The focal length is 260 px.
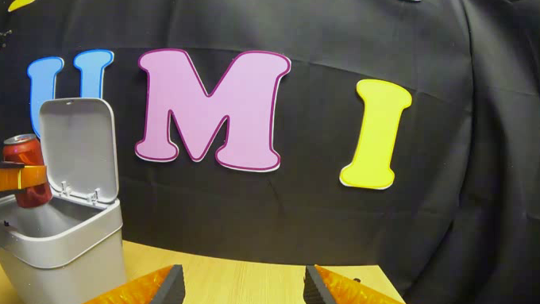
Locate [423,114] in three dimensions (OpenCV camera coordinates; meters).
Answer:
(0.402, -0.116, 0.565)

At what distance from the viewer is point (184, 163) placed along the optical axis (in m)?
0.542

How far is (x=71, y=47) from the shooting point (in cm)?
46.4

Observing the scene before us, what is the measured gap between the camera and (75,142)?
1.068ft

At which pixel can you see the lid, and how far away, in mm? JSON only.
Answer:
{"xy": [79, 146], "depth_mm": 327}

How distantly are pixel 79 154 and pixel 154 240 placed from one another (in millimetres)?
406

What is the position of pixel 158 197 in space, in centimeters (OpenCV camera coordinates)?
(-27.1, 12.4, 56.6)

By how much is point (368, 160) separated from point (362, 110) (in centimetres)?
13.1

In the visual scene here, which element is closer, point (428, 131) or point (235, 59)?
point (235, 59)

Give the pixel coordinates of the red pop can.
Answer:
[23,152]

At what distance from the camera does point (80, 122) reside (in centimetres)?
31.6

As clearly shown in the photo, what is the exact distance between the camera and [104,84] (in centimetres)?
49.1

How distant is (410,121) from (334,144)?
221 millimetres

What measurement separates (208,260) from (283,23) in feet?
2.328

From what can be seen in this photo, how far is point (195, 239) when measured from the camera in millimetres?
614

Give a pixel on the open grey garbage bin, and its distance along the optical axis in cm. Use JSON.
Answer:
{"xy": [63, 257], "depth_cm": 19.9}

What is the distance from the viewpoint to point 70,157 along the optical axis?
0.334m

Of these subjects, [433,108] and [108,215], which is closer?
[108,215]

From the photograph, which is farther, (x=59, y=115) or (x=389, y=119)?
(x=389, y=119)

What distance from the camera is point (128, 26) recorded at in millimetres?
476
